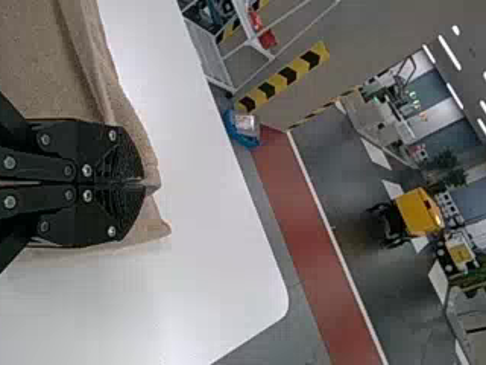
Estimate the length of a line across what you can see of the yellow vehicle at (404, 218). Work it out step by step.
True size ≈ 71.3 cm
Edges: (384, 227), (436, 206)
Apparent size = sqrt((436 - 384)^2 + (227 - 206)^2) = 56 px
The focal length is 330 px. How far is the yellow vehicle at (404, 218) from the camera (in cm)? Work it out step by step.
Distance = focal length * true size / apparent size = 330 * 71.3 / 56 = 420.2 cm
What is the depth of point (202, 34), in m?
2.530
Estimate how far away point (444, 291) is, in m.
6.376
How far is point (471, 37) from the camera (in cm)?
680.9
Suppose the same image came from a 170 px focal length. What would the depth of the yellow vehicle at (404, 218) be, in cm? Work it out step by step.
Distance = focal length * true size / apparent size = 170 * 71.3 / 56 = 216.4 cm
